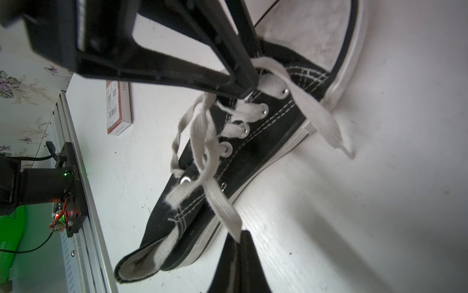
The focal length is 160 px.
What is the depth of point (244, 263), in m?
0.071
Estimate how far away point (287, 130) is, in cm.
10.2
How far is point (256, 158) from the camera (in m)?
0.110
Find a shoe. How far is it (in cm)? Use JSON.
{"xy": [244, 132], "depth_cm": 10.5}
